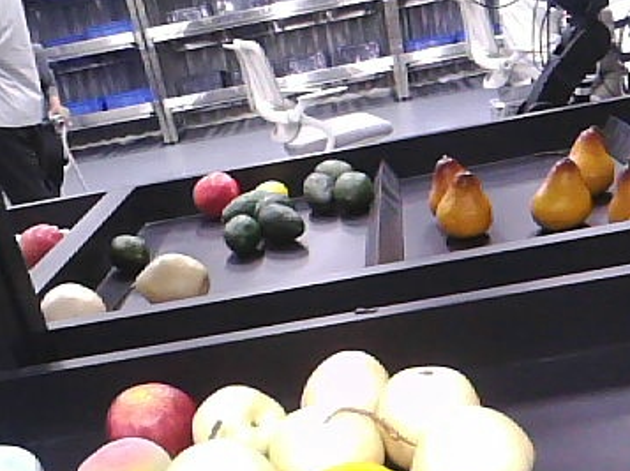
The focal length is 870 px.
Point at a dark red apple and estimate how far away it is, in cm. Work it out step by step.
Pixel: (217, 187)
Edges: (200, 209), (228, 175)
Span in pixels = sqrt((228 - 200)^2 + (209 - 175)^2) = 44 px
Real span ≈ 7.8 cm
Depth = focal length * real span / span in pixels = 870 * 7.8 / 44 = 154.2 cm
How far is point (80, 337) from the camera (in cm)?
91.6
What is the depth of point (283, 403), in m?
0.830
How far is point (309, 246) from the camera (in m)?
1.287
